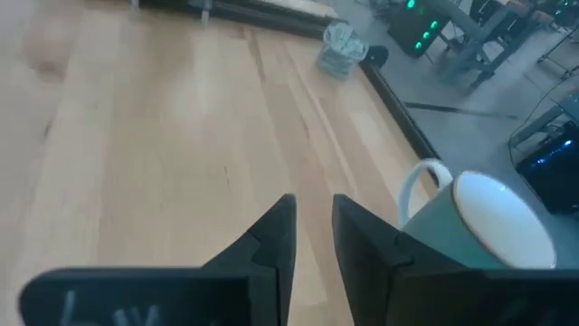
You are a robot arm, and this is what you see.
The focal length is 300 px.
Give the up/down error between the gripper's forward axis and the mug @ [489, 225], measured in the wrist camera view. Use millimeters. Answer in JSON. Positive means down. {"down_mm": 73}
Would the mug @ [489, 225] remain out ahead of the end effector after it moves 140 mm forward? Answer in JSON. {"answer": false}
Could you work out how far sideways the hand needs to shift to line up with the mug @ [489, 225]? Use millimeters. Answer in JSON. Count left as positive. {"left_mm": -150}
